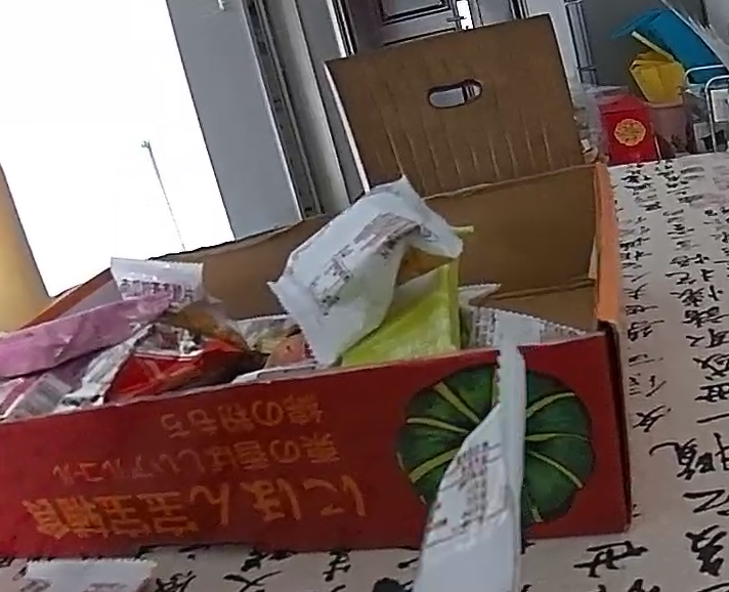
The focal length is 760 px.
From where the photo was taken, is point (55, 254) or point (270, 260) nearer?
point (270, 260)

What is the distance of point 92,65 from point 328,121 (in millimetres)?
1712

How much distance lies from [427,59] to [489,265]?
0.935 meters

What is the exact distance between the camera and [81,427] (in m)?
0.259

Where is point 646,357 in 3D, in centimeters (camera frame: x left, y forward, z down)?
(-12.7, 32.8, 2.6)

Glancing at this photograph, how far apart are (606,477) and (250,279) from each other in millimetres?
313

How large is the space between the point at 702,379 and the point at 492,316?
9.4 centimetres

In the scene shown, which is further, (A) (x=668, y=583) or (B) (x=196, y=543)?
(B) (x=196, y=543)

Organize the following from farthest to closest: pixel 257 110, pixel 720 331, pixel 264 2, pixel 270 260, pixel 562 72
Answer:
pixel 264 2 > pixel 257 110 > pixel 562 72 > pixel 270 260 > pixel 720 331

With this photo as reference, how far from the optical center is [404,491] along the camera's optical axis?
23.4cm

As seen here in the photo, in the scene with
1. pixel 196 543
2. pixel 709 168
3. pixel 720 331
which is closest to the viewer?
pixel 196 543

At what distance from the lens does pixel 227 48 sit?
10.758 feet

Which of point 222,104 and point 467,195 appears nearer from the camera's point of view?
point 467,195

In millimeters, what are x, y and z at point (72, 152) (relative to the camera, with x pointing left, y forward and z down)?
(1225, 3007, -631)

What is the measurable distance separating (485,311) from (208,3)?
3194mm

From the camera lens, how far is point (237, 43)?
337.7cm

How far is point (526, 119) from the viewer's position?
1264mm

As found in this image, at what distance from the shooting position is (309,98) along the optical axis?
415.5 centimetres

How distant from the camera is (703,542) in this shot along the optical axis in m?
0.205

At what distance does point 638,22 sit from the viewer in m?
2.592

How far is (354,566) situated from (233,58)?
3331 mm

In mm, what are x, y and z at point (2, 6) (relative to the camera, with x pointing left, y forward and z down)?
(1553, 2842, -1282)

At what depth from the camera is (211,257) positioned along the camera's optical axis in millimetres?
485
